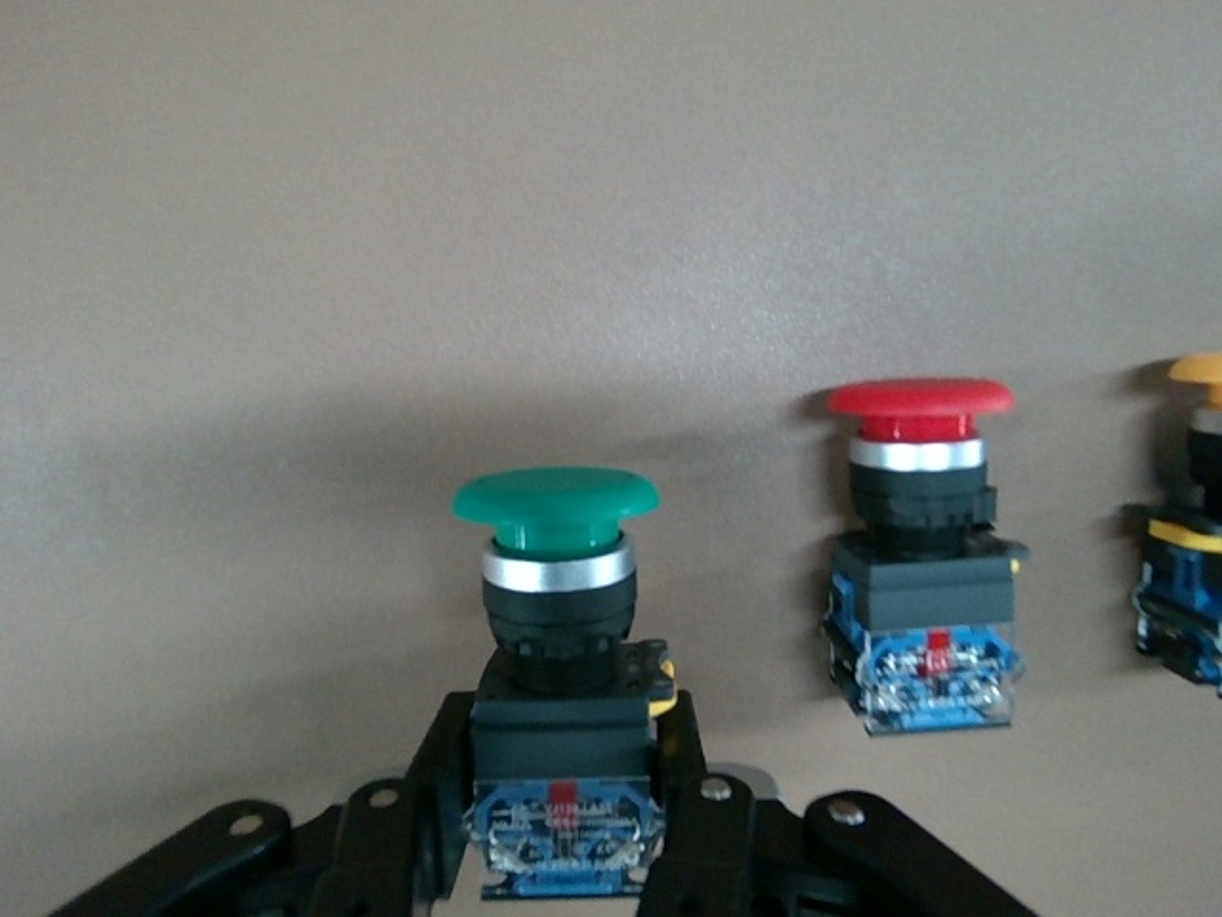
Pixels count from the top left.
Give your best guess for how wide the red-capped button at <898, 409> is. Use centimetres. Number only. 1.3
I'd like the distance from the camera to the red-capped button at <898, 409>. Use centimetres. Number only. 15.3
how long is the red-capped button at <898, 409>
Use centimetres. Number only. 3.5
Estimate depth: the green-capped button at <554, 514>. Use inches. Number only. 5.1
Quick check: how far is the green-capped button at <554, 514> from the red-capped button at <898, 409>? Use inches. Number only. 3.0
